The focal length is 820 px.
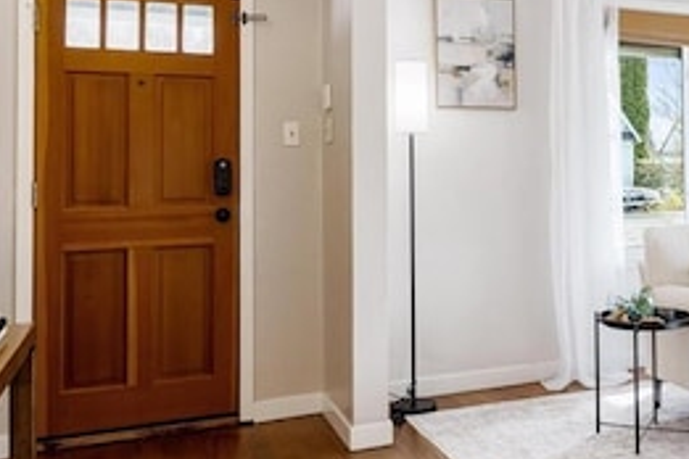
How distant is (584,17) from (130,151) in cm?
236

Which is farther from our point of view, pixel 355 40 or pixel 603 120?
pixel 603 120

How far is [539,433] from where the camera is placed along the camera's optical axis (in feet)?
11.6

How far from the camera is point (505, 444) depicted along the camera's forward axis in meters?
3.46

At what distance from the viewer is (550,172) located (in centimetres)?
435

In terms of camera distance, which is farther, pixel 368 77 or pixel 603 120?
pixel 603 120

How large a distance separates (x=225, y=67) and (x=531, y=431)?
85.5 inches

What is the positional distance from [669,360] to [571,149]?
128 cm

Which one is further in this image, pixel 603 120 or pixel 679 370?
pixel 603 120

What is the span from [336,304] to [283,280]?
1.13 feet

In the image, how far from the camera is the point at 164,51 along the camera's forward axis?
13.0 feet

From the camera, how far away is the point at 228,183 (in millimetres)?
4031

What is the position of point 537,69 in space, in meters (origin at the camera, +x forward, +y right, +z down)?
(4.37, 1.05, -0.87)

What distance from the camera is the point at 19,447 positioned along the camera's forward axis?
2632mm

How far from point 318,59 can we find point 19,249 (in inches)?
59.6

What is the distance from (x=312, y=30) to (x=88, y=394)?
1923mm

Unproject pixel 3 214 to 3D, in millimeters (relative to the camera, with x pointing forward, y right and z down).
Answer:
(3857, -1352, -67)

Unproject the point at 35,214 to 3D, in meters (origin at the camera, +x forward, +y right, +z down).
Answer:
(3.88, -1.24, -0.07)

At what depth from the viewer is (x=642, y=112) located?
15.2 feet

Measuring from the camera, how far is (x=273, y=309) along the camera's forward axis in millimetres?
4120

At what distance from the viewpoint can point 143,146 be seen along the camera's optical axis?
397cm
